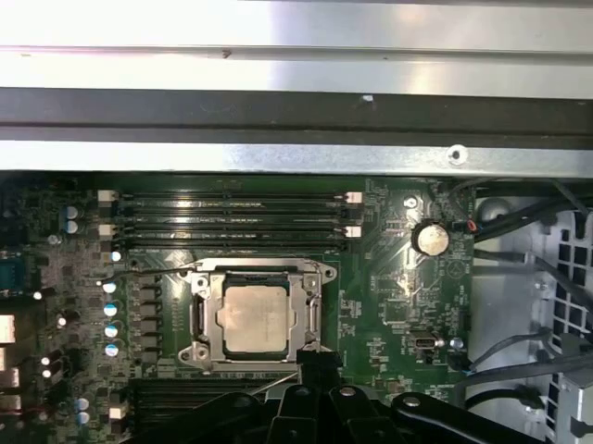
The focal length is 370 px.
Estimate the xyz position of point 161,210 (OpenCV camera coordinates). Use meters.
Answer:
(-0.086, -0.010, 0.235)

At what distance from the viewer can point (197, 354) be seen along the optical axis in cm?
23.7

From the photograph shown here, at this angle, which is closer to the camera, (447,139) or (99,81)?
(447,139)

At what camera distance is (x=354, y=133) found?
0.087 m

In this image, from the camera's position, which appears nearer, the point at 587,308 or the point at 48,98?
the point at 48,98

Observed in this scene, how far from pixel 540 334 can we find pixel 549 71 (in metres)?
0.189

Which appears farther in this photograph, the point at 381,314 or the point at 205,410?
the point at 381,314

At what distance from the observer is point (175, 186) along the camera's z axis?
23.5 cm

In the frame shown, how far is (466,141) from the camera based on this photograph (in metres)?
0.089

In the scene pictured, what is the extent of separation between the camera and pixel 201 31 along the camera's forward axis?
9.94 inches

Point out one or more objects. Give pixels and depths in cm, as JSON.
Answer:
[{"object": "cpu", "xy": [255, 319], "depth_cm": 23.5}, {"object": "green motherboard", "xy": [389, 306], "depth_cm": 24.6}]

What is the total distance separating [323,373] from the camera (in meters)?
0.134

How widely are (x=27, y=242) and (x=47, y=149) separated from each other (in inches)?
7.51

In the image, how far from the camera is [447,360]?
0.251 m

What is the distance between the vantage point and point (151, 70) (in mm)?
254

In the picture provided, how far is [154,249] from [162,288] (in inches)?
1.03

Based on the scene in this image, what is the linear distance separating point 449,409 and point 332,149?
0.082 metres

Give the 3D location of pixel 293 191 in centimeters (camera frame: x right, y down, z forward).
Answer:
(-0.2, -2.2, 23.7)
